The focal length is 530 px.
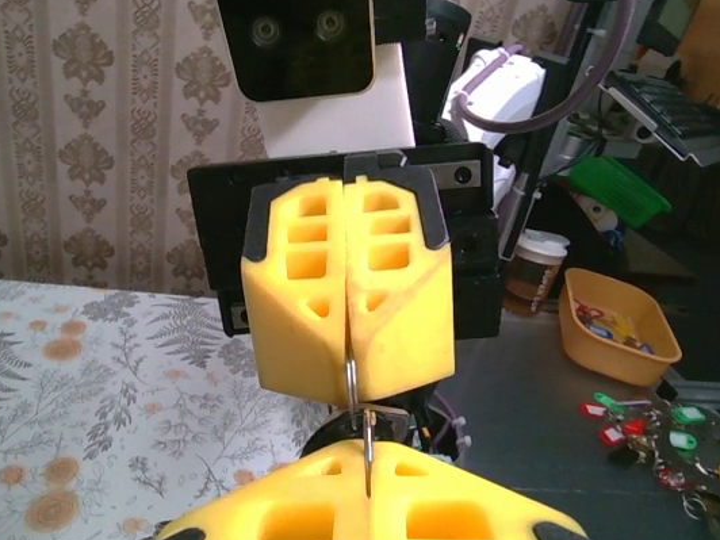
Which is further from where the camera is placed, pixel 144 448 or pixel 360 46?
pixel 144 448

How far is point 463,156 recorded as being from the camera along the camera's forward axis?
0.587ft

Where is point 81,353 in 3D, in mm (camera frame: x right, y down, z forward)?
(-322, 97, 605)

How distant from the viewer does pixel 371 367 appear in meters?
0.104

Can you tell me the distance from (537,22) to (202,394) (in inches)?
25.34

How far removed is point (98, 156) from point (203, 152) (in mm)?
137

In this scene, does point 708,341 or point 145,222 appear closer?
point 145,222

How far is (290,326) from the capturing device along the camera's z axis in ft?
0.364

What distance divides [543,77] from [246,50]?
1.237 feet

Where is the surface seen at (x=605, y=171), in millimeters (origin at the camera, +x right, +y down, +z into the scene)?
(630, -253, 1350)

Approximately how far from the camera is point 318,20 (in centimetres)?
14.3

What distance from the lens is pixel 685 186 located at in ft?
11.552

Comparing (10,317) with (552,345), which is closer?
(10,317)

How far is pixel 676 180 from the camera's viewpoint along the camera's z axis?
11.514 feet

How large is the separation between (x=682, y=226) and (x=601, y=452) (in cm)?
359.1

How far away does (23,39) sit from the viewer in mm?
615

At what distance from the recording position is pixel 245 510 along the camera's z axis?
6.8 centimetres
